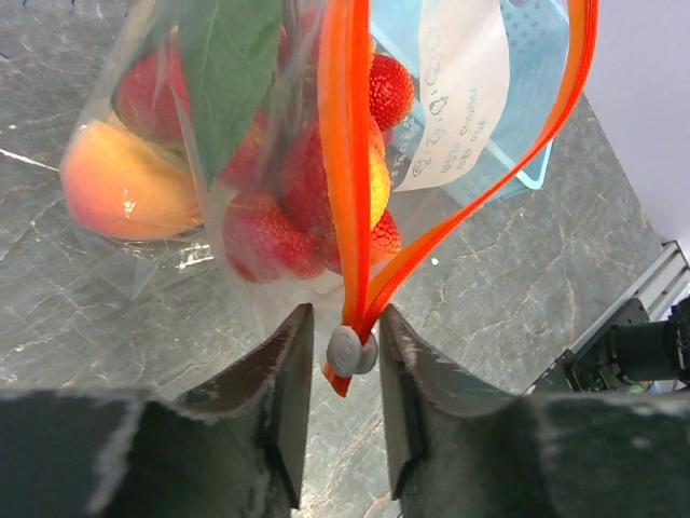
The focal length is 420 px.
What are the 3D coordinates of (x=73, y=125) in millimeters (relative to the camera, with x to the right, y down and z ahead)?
(-173, -83, 259)

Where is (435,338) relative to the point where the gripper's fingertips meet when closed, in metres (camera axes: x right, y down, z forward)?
(0.074, 0.049, 0.211)

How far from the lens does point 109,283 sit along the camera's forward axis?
245mm

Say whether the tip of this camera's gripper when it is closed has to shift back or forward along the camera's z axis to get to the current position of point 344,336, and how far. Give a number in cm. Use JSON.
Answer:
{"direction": "back", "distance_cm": 1.9}

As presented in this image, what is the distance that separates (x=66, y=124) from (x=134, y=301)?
11.8 centimetres

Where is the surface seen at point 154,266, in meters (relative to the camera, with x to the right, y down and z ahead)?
(-0.122, 0.005, 0.260)

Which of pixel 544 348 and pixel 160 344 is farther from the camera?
pixel 544 348

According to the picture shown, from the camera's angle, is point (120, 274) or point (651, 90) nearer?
point (120, 274)

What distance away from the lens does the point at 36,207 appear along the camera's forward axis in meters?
0.236

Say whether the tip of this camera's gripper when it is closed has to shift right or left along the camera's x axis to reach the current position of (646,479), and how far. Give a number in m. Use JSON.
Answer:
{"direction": "right", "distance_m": 0.023}

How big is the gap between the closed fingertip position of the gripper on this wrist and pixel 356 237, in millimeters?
40

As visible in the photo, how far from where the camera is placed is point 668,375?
1.407 ft

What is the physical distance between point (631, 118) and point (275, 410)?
2.537 feet

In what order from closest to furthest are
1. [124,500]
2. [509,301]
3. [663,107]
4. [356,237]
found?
[124,500] < [356,237] < [509,301] < [663,107]

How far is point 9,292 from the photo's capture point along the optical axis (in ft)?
0.719

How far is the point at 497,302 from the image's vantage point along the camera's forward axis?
414mm

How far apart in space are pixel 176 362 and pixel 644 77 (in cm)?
73.8

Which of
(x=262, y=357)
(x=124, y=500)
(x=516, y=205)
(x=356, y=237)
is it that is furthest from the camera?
(x=516, y=205)

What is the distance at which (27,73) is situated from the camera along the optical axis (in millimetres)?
253

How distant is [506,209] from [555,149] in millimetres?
168

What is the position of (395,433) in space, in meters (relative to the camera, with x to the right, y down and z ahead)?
(0.010, 0.039, 0.094)

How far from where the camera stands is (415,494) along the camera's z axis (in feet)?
0.220

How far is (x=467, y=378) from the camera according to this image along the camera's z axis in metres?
0.086

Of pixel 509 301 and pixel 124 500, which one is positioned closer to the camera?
pixel 124 500

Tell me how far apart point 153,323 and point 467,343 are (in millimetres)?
259

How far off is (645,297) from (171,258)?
608 millimetres

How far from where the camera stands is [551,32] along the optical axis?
0.509 meters
